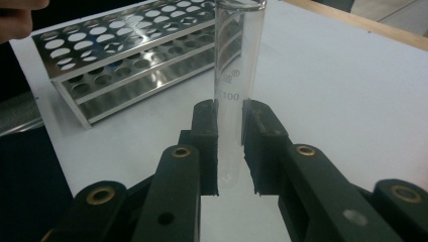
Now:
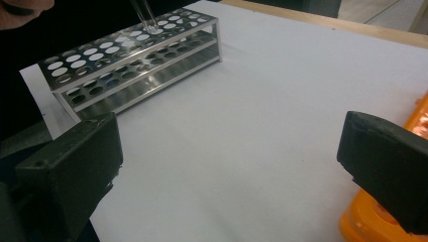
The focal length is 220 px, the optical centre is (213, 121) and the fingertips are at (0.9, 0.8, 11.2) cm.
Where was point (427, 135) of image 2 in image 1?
out of view
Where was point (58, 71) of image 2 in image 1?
[58, 51]
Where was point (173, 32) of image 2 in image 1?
[197, 18]
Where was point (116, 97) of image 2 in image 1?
[125, 88]
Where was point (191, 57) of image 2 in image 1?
[215, 49]
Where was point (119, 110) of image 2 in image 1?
[128, 104]
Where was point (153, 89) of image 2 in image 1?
[167, 83]
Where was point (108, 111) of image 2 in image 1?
[115, 103]
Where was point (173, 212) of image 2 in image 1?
out of view
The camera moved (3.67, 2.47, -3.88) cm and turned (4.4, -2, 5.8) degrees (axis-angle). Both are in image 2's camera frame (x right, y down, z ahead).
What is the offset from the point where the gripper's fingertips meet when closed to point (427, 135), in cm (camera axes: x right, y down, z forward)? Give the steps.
Same point in image 1: out of view, so can't triangulate
Estimated depth: about 16.9 cm
Right of the camera: about 16.6 cm
Down from the camera: about 1.1 cm
From the fingertips = (right, down, depth) - fingertips = (16.6, 1.1, 16.9) - (0.9, 0.8, 11.2) = (15.7, 0.3, 5.7) cm
Would the fingertips close on that exact spot? no
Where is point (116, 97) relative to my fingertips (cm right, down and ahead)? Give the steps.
Same point in image 1: (125, 88)
Lens distortion: small
With the camera's turn undone = (125, 88) rotated by (-4.4, 2, -5.8) degrees = (132, 114)
Disparity in y = 114 - 97 = 17 px
Pixels from centre = 114 - 121 = -7 px
Depth = (focal length * move down - pixels from centre * move ahead) / disparity = (220 * 2.47 - (-7) * (-3.88)) / 17 = (543.4 - 27.16) / 17 = 516.24 / 17 = 30.4 cm
Right of the camera = (x - centre x) * depth / focal length = (116 - 213) * 30.4 / 220 = -13.4 cm
Down from the camera = (y - centre y) * depth / focal length = (97 - 121) * 30.4 / 220 = -3.3 cm
From the fingertips = (right, down, depth) - fingertips = (-13.4, -3.3, 30.4) - (0.9, 0.8, 11.2) = (-14.3, -4.1, 19.2) cm
Would the fingertips close on that exact spot? no
